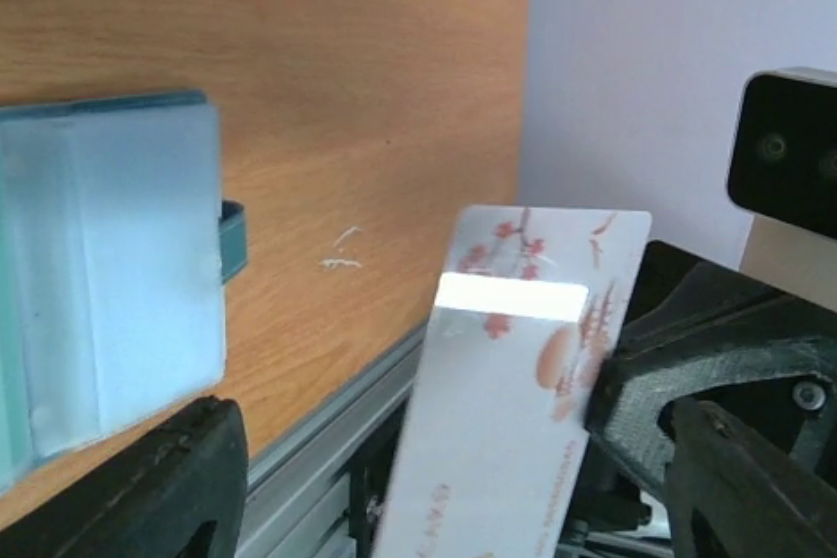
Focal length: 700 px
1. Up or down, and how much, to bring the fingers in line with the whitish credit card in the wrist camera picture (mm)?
up by 5
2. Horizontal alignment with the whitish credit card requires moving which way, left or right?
right
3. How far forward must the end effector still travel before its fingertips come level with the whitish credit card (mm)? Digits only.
28
